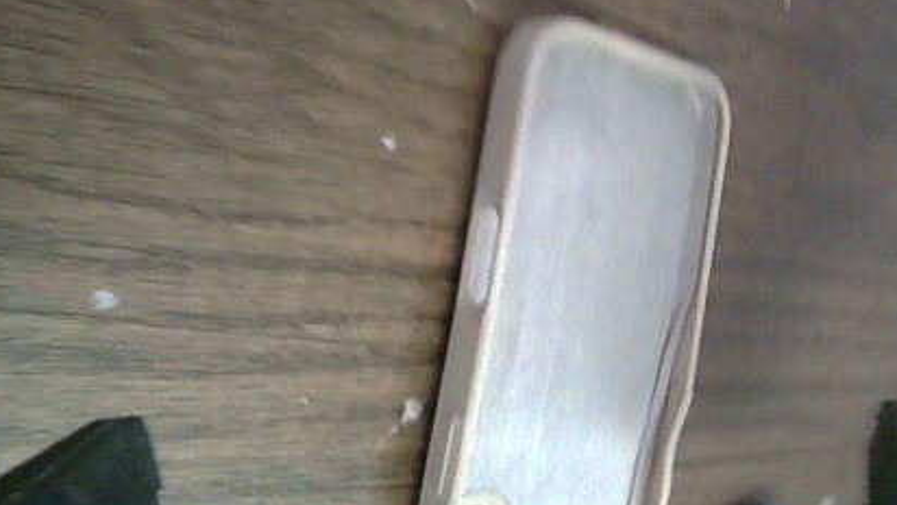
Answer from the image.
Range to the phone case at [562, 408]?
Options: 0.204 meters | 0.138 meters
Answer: 0.204 meters
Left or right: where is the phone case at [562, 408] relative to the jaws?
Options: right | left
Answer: right
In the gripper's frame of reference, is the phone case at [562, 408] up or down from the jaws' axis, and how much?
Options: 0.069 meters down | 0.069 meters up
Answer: 0.069 meters down
